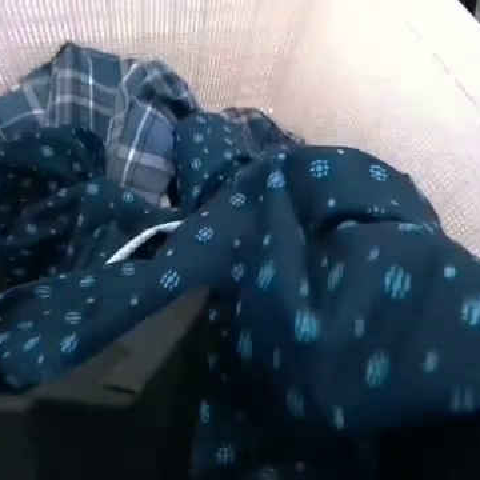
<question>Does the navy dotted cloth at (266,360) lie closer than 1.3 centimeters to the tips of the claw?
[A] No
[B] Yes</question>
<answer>[A]</answer>
